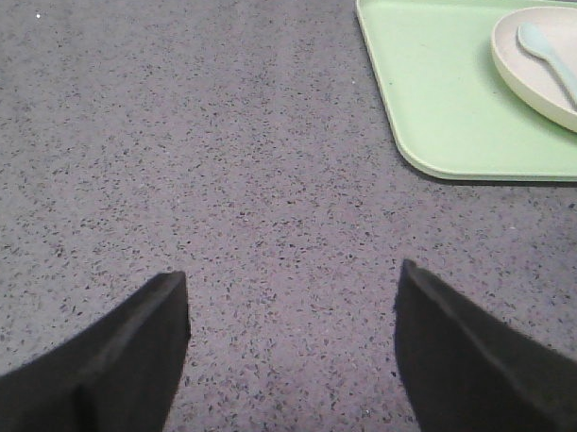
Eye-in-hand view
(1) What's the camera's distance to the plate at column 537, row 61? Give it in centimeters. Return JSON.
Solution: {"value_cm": 41.9}
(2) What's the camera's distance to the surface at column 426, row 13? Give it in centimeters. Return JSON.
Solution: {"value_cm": 47.2}
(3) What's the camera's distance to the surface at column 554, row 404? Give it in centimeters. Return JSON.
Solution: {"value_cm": 6.4}
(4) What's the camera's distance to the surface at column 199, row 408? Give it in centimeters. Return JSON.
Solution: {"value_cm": 21.6}
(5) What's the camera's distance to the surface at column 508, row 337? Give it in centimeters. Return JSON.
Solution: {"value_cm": 8.2}
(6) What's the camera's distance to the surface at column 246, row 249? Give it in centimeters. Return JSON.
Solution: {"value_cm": 27.1}
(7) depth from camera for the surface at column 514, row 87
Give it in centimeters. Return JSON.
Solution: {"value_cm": 37.2}
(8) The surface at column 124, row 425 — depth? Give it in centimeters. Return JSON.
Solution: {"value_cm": 8.0}
